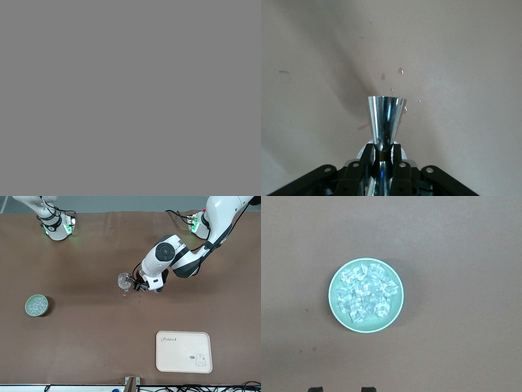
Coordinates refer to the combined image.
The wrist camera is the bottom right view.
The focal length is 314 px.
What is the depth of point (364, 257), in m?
0.598
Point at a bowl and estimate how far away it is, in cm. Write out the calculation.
Position in the image: (332, 298)
Opposite edges: (332, 312), (400, 278)
Size in the image = sqrt((400 - 332)^2 + (312 - 278)^2) = 76 px
Physical size ≈ 13.7 cm
Distance from the camera = focal length * physical size / size in the image = 314 * 13.7 / 76 = 56.6 cm
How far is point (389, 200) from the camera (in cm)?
58.7
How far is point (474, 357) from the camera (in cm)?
61.4
